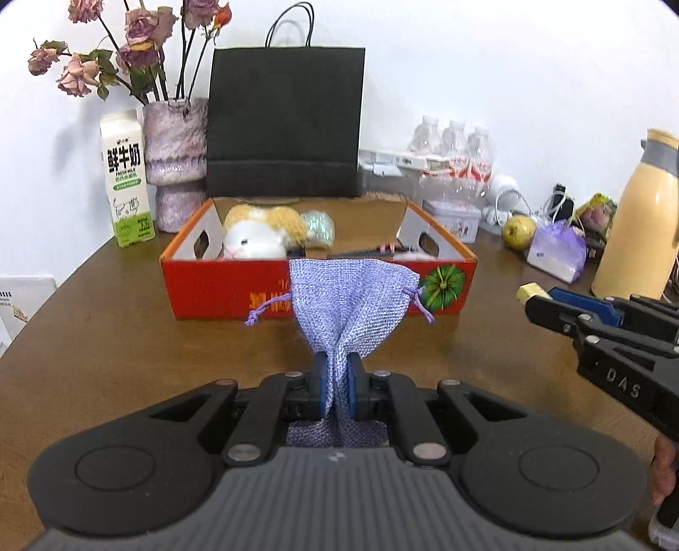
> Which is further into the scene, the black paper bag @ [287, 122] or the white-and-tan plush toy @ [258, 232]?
The black paper bag.
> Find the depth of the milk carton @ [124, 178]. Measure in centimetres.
41.4 centimetres.
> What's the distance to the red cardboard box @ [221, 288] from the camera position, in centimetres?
29.0 centimetres.
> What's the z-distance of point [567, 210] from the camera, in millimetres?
642 millimetres.
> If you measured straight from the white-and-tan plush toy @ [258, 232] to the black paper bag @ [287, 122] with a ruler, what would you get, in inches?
10.1 inches.
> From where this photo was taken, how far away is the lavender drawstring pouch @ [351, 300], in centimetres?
18.2 centimetres.
